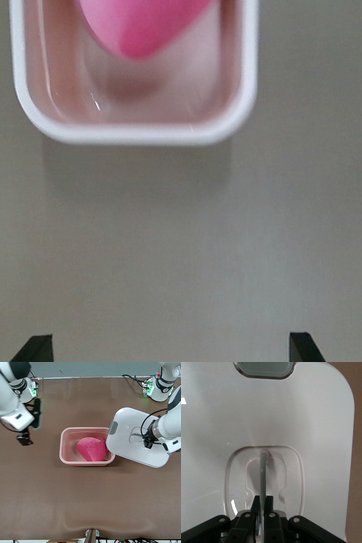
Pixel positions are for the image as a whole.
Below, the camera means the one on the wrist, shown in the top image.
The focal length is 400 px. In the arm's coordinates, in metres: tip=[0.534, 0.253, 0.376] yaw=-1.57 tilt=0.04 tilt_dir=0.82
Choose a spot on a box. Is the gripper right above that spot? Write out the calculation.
Box: pixel (134, 134)
Spot straight below the gripper: (195, 214)
Error right in the picture ≈ -0.055 m
Error up in the picture ≈ 0.099 m
Picture right, in the arm's axes = (cos(yaw), sin(yaw)) = (cos(-1.57), sin(-1.57)) = (0.001, -1.000)
Picture up, in the arm's axes = (-sin(yaw), cos(yaw)) = (1.000, 0.001)
Move = error right × picture right + error up × picture up = -0.055 × (0.001, -1.000) + 0.099 × (1.000, 0.001) = (0.099, 0.055) m
Target = tip + move = (0.534, 0.253) + (0.099, 0.055) = (0.633, 0.308) m
Distance to move = √(0.099² + 0.055²) = 0.113 m
Lined up (within 0.02 m)? 0.113 ≥ 0.02, so no
